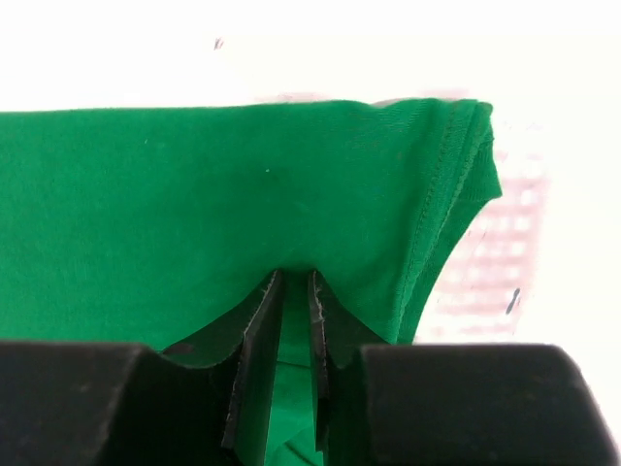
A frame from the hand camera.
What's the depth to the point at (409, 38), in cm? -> 12.5 centimeters
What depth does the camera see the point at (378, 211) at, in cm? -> 14.2 centimeters
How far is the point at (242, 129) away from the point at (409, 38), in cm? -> 6.4 centimeters
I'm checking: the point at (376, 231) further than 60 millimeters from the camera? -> yes
